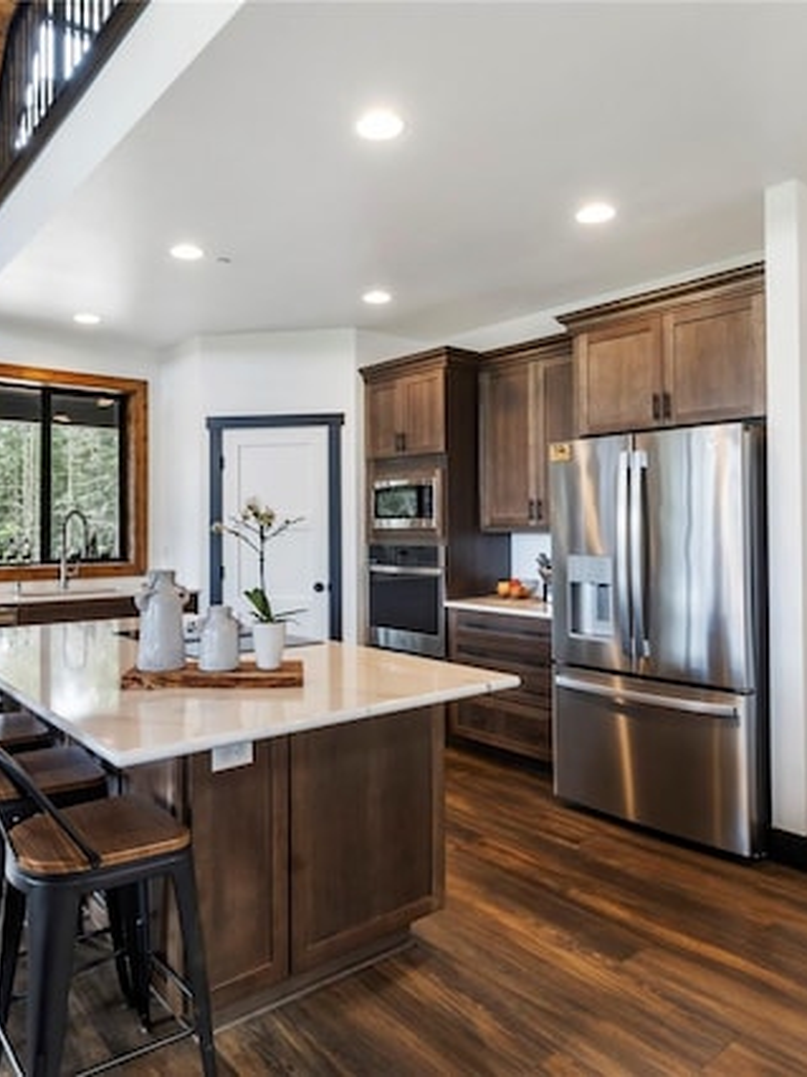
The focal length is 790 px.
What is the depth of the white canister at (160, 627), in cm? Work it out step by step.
Edges: (161, 569), (160, 672)
Physical span ≈ 32.2 cm
Span in pixels = √((161 − 160)² + (672 − 569)²) = 103 px
Distance from the camera = focal length × physical span / span in pixels = 790 × 32.2 / 103 = 247.0 cm
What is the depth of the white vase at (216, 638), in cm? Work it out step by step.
Edges: (219, 604), (218, 672)
Physical span ≈ 20.9 cm
Span in pixels = √((219 − 218)² + (672 − 604)²) = 68 px
Distance from the camera = focal length × physical span / span in pixels = 790 × 20.9 / 68 = 242.8 cm
